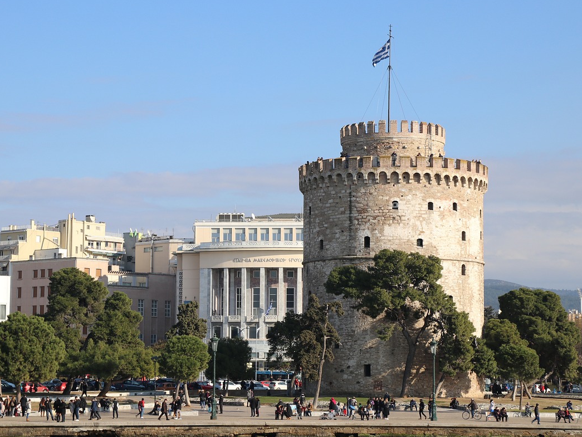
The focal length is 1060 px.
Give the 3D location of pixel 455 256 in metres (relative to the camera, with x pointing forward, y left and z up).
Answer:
(60.15, -9.32, -2.12)

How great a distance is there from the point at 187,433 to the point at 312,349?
42.2 ft

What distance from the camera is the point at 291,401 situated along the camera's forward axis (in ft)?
191

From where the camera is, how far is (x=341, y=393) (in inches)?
2325

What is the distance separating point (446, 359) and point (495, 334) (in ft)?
13.8

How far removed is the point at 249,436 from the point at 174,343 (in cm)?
1024

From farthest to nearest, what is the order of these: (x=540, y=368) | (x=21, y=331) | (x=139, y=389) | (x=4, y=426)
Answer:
(x=139, y=389), (x=540, y=368), (x=21, y=331), (x=4, y=426)

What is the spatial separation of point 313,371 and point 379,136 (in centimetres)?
1564

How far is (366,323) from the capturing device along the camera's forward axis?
59.0 metres

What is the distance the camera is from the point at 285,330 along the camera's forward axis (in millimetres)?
56364

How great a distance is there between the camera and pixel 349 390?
2322 inches

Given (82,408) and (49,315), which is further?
(49,315)

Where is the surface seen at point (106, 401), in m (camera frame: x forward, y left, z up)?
(49.46, 8.59, -8.50)

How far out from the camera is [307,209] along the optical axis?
63.1m

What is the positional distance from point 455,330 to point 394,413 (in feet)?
22.6

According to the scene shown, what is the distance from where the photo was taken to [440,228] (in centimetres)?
5976

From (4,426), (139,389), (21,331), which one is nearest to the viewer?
(4,426)

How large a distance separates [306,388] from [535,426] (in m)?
20.5

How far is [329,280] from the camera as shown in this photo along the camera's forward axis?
57500mm

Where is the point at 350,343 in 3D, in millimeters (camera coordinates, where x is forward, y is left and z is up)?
(59303, -3292, -6942)

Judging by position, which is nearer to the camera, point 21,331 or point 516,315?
point 21,331

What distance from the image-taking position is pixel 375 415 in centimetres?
4828
